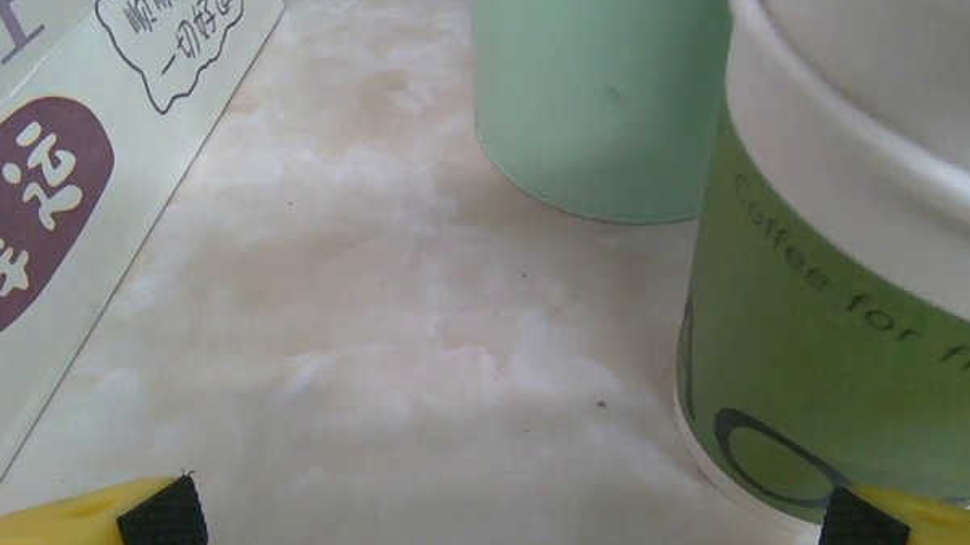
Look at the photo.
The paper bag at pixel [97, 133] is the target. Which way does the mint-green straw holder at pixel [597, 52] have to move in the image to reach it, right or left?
Left
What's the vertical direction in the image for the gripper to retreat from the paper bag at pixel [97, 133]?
Down
